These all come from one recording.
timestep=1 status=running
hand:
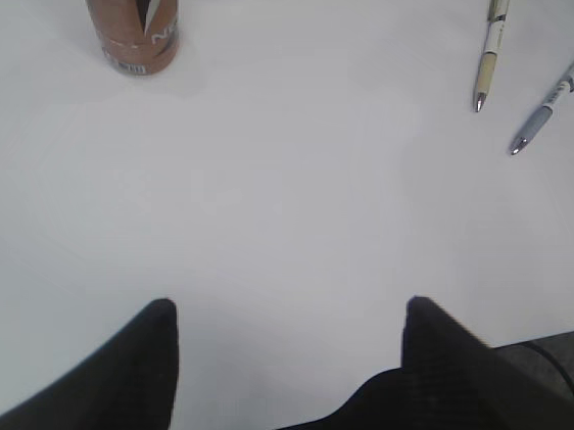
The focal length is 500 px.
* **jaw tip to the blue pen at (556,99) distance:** 43.6 cm
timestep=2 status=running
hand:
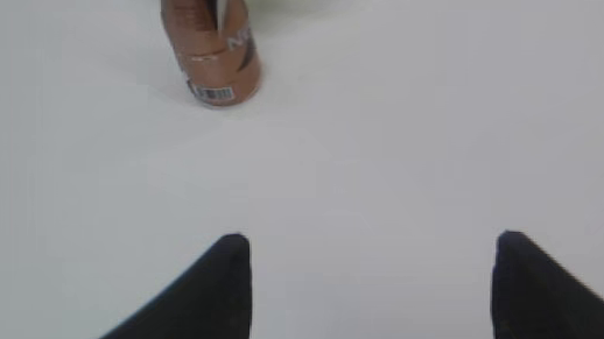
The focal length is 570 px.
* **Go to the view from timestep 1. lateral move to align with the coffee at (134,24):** 9.4 cm left
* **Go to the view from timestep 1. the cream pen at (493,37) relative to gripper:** 18.4 cm right, then 4.8 cm up, then 37.6 cm forward
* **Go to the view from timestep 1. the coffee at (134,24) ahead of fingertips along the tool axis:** 22.6 cm
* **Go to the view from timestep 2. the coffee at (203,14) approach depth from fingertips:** 26.1 cm
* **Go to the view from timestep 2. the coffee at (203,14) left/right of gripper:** left
